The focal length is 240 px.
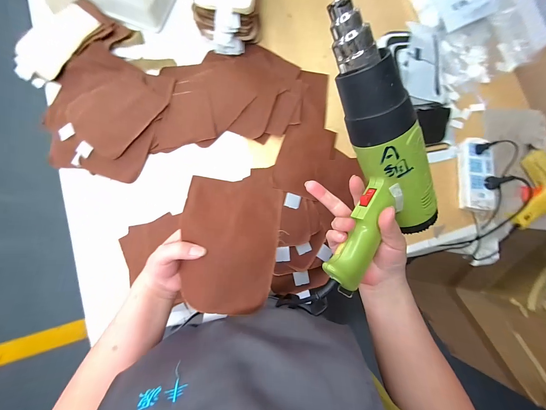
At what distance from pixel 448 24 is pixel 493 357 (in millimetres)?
1371

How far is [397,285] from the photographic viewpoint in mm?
303

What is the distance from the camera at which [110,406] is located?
0.200 meters

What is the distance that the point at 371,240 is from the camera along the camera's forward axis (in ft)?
0.906

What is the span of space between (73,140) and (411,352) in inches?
29.92

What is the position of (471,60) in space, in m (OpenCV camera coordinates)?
(0.540, -0.393, 0.650)

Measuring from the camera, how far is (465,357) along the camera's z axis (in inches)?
51.87

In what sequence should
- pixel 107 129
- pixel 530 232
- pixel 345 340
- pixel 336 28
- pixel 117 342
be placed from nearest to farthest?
pixel 336 28 → pixel 345 340 → pixel 117 342 → pixel 107 129 → pixel 530 232

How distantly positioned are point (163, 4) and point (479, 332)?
167.3cm

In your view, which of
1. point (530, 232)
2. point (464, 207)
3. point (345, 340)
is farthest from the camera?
point (530, 232)

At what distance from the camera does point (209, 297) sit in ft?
1.094

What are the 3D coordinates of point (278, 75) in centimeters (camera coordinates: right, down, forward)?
(1.4, -33.1, 61.0)

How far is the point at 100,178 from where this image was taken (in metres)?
0.540

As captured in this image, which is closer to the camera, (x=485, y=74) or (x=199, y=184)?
(x=199, y=184)

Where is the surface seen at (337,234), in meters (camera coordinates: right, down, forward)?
(0.077, 0.035, 0.283)

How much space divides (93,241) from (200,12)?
0.581m

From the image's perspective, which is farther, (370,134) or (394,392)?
(394,392)

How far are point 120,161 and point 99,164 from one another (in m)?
0.049

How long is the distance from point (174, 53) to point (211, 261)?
59.0 centimetres

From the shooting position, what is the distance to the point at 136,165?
21.74 inches

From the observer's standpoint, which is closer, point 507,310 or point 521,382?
point 507,310

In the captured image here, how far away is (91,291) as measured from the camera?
538 millimetres

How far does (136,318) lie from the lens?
0.316 meters
